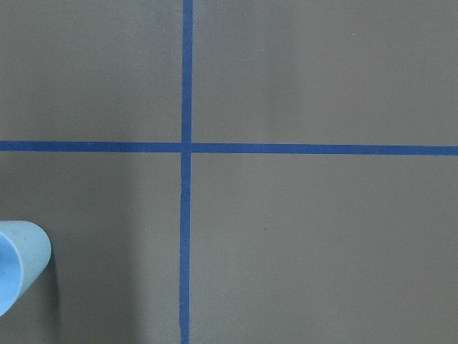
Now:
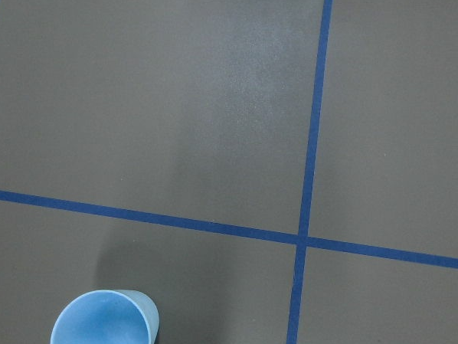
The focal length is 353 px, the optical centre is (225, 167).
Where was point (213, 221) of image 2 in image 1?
[92, 140]
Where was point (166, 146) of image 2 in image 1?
[27, 66]
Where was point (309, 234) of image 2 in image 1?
[193, 140]
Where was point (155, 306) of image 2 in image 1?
[44, 232]
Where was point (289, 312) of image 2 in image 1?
[180, 217]
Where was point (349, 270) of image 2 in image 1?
[234, 169]
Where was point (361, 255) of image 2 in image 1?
[244, 154]
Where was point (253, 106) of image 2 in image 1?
[119, 10]
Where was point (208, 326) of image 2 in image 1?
[102, 242]
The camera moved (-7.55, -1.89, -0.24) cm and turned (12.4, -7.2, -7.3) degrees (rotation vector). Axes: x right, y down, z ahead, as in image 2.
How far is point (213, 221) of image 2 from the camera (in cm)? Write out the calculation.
Match in image 1: (92, 140)
Lens distortion: small
With the camera's turn undone = (92, 140) rotated by (-12.4, 7.2, 7.3) degrees = (140, 203)
Disparity in x = 140 - 213 = -73 px
Pixels from centre = 140 - 225 = -85 px
Depth = (focal length · move right - pixels from centre · move ahead) / disparity = (353 · (-7.55) - (-85) · (-0.24)) / (-73) = (-2665.15 - 20.4) / (-73) = -2685.55 / (-73) = 36.8 cm
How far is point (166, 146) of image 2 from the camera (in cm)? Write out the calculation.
Match in image 1: (27, 66)
Lens distortion: small
With the camera's turn undone = (27, 66) rotated by (-12.4, 7.2, 7.3) degrees = (97, 129)
Disparity in x = 97 - 166 = -69 px
Pixels from centre = 97 - 225 = -128 px
Depth = (focal length · move right - pixels from centre · move ahead) / disparity = (353 · (-7.55) - (-128) · (-0.24)) / (-69) = (-2665.15 - 30.72) / (-69) = -2695.87 / (-69) = 39.1 cm
